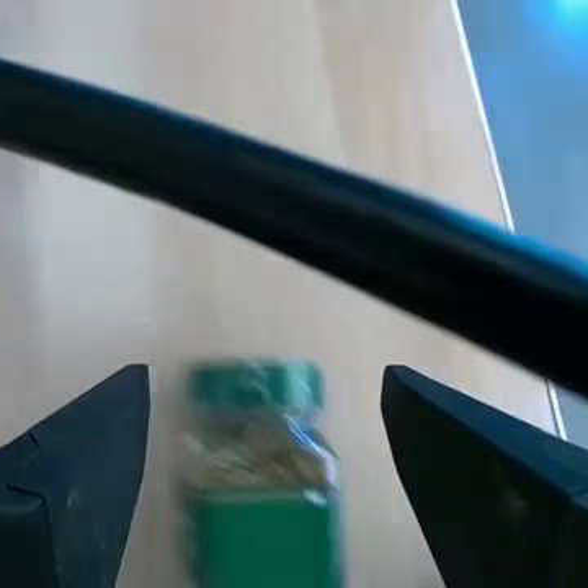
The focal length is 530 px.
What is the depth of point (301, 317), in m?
0.199
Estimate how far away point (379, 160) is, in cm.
22.3
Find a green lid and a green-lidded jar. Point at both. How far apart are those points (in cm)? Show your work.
Green lid: pixel (253, 384), depth ≈ 15.1 cm
Green-lidded jar: pixel (262, 472), depth ≈ 14.3 cm
Gap in the image plane ≈ 2.3 cm
Depth gap = 15.1 - 14.3 = 0.8 cm
Distance = √(gap in the image plane² + depth gap²) = √(2.3² + 0.8²) = 2.4 cm
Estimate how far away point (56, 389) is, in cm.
17.6
